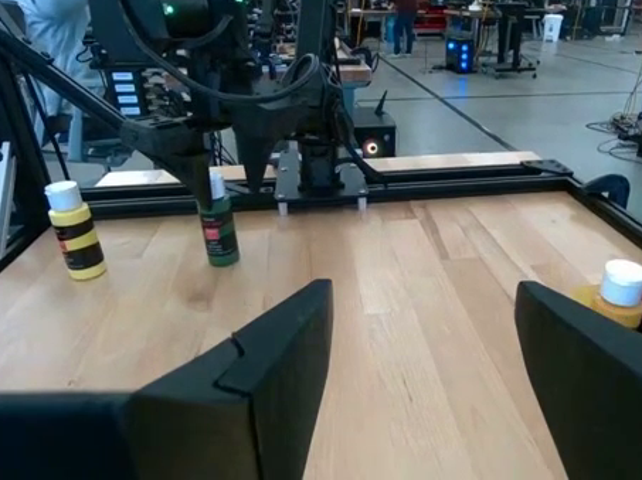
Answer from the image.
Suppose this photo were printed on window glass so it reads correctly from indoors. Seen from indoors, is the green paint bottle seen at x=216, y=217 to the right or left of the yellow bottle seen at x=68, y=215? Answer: right
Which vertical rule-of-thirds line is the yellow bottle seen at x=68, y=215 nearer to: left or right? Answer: left
